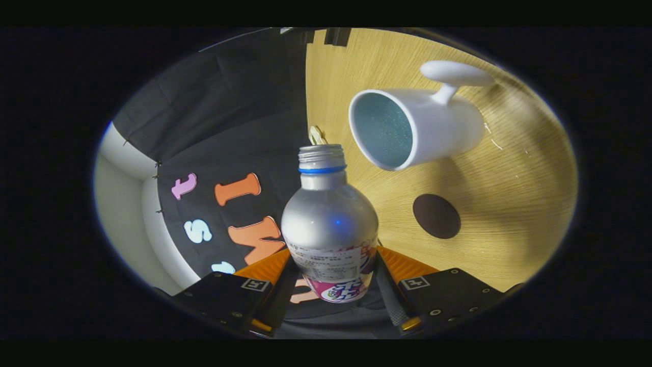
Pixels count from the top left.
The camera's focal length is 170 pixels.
Query: Less than 29 centimetres between the lens and point (223, 252)? (Y/N)
Result: N
Query: Which is at less depth: point (294, 311) or point (272, 278)?
Result: The closer one is point (272, 278).
Query: Roughly how far is point (294, 311) from point (447, 231) in the actual scene (cm)?
Result: About 80.2 centimetres apart.
